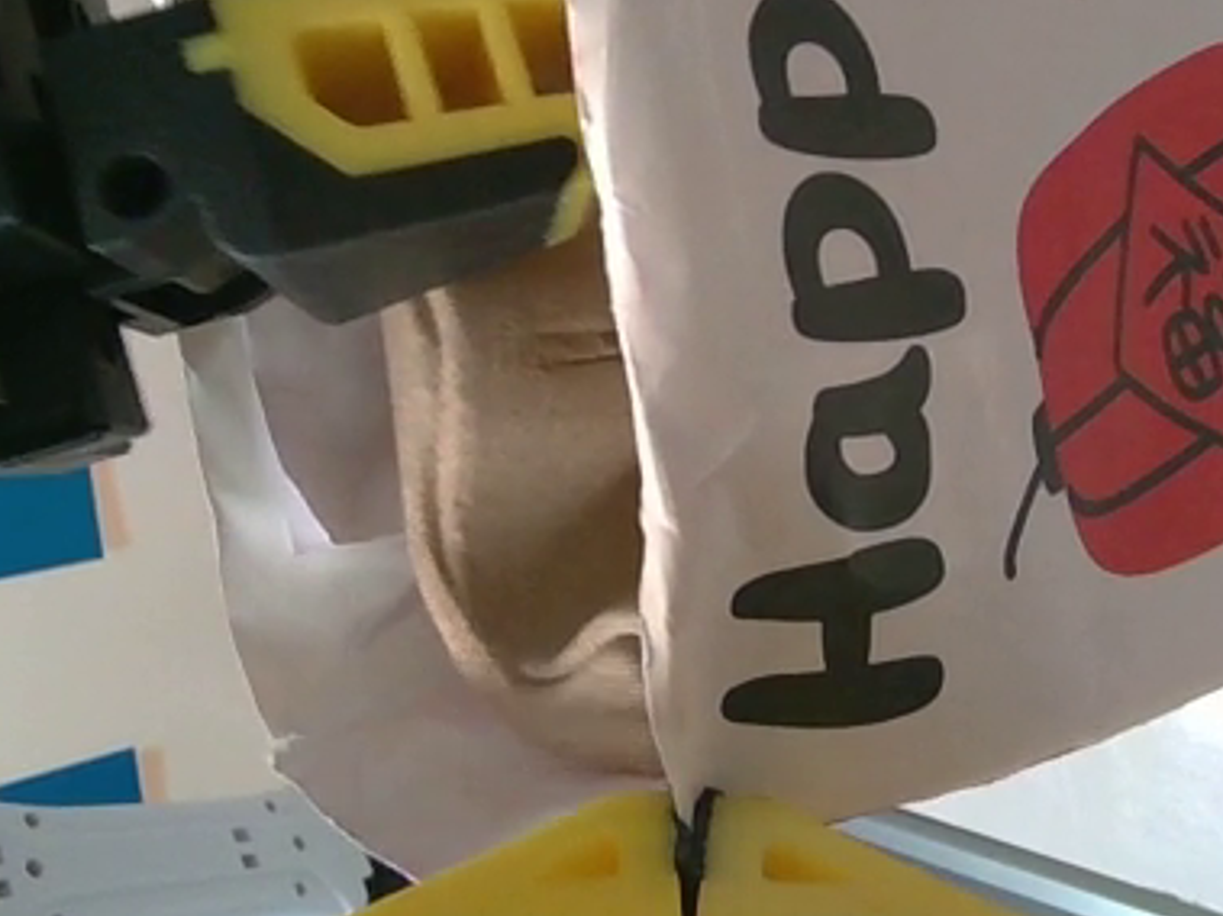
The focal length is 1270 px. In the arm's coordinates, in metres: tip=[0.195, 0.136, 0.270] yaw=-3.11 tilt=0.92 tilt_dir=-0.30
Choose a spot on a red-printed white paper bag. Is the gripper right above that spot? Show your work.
Red-printed white paper bag: pixel (1150, 137)
Going straight down, the gripper lands at: (833, 794)
Offset right in the image ≈ 0.001 m
Offset up in the image ≈ 0.053 m
Image right, in the arm's axes = (cos(yaw), sin(yaw)) = (cos(-3.11), sin(-3.11)) = (-1.000, -0.032)
Image up, in the arm's axes = (-sin(yaw), cos(yaw)) = (0.032, -1.000)
Move = offset right · image right + offset up · image up = 0.001 · (-1.000, -0.032) + 0.053 · (0.032, -1.000) = (0.001, -0.053) m
Goal = tip + move = (0.195, 0.136) + (0.001, -0.053) = (0.196, 0.083) m
Distance to move = √(0.001² + (-0.053)²) = 0.053 m
Lined up (within 0.02 m)? 0.053 ≥ 0.02, so no
